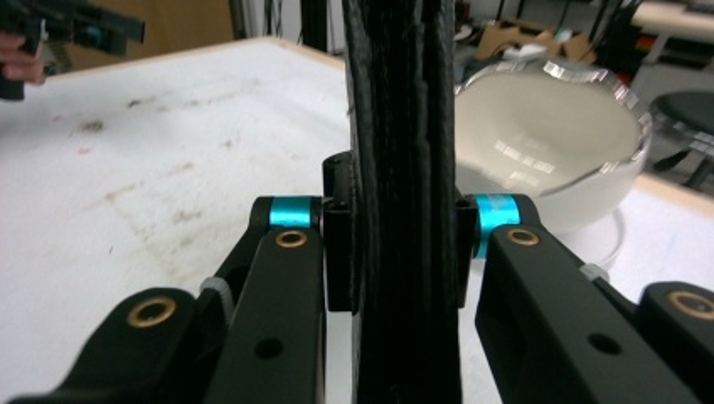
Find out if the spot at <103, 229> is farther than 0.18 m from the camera Yes.
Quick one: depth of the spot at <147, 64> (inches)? About 22.0 in from the camera.
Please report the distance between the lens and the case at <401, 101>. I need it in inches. Roughly 2.8 in.
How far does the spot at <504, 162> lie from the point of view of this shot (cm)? 30.3 cm, roughly.
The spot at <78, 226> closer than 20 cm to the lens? No.
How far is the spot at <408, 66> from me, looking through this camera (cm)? 6.9 cm from the camera.
